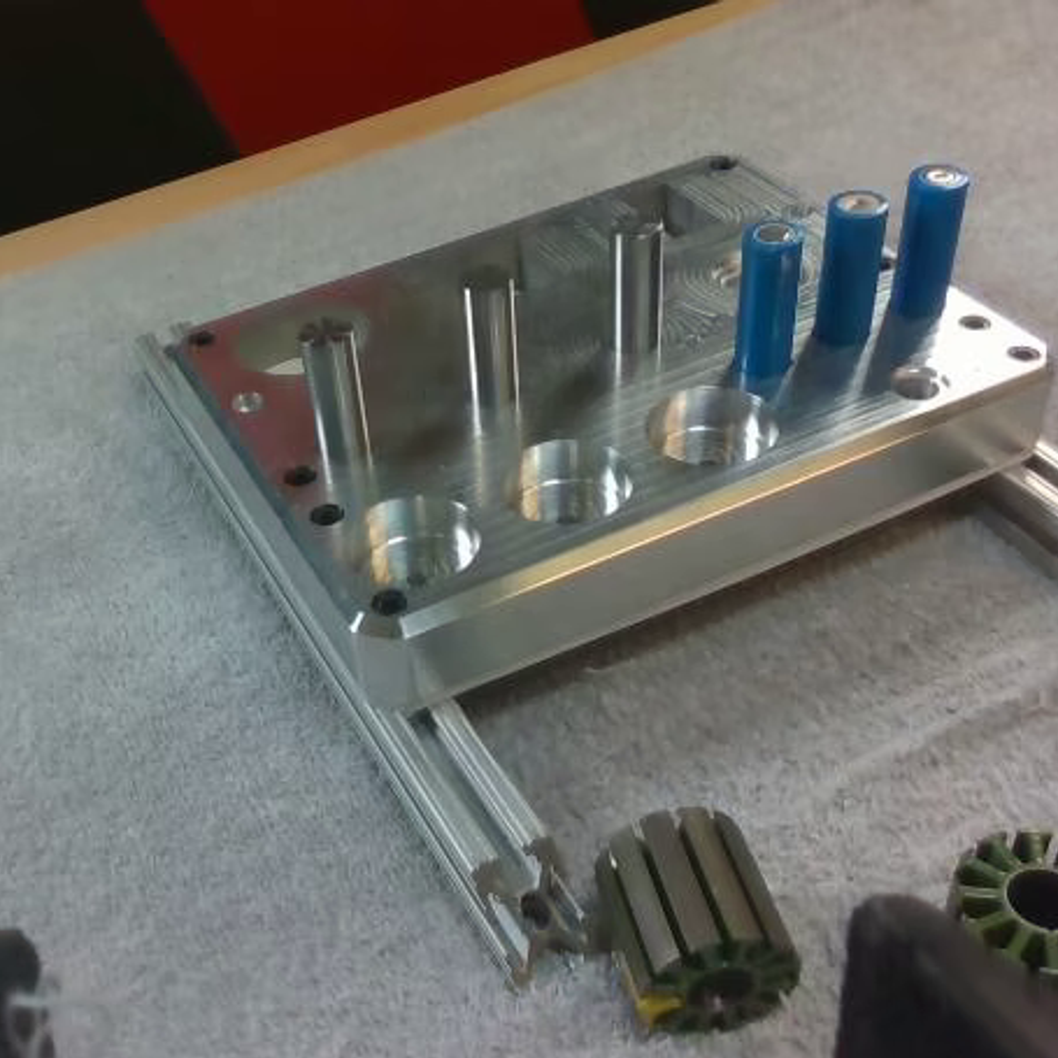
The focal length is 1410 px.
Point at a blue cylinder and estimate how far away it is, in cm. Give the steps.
Position in the image: (938, 187)
Edge pixels: (912, 316), (942, 165)
Apparent span = √((942 − 912)² + (316 − 165)²) = 154 px
Actual span ≈ 5.0 cm
Distance = focal length × actual span / apparent span = 1410 × 5.0 / 154 = 45.8 cm
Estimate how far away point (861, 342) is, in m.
0.464
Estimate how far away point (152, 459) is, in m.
0.558
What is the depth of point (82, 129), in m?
1.022
